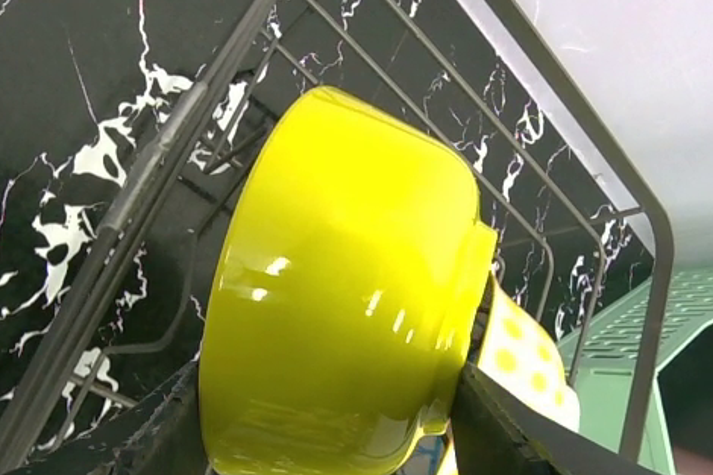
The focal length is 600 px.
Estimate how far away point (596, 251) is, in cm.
49.0
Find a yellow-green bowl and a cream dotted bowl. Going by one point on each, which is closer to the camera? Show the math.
Yellow-green bowl: pixel (352, 272), depth ~ 11.9 cm
Cream dotted bowl: pixel (521, 358), depth ~ 22.7 cm
Depths: 11.9 < 22.7
Closer to the camera: yellow-green bowl
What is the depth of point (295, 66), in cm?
30.0
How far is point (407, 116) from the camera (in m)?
0.36
